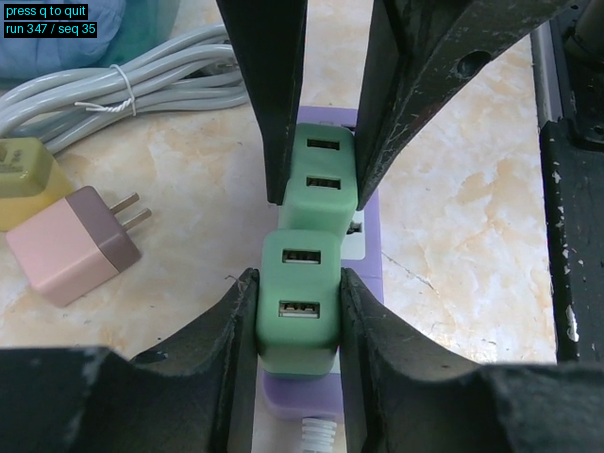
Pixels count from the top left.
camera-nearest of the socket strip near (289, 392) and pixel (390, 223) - the socket strip near (289, 392)
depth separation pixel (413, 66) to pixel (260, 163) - 14 cm
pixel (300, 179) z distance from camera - 14 cm
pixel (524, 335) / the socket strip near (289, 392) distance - 12 cm
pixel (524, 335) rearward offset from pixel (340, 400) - 5 cm
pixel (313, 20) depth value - 32 cm
